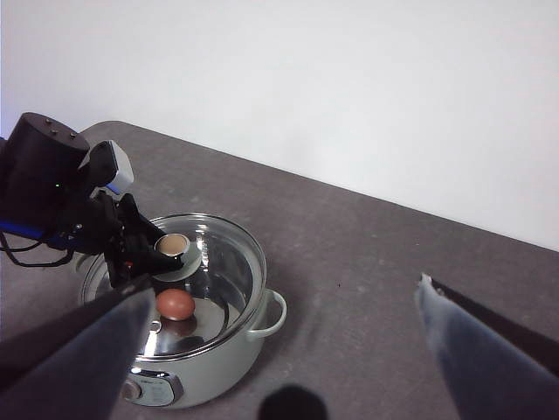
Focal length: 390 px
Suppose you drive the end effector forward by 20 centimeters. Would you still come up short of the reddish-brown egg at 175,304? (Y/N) Y
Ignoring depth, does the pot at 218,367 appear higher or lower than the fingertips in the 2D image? lower
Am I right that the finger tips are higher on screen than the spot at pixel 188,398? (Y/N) Y
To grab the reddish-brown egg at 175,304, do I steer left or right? left
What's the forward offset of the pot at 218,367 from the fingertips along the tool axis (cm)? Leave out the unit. 26.4
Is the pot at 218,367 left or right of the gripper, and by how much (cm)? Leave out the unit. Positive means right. -8.2
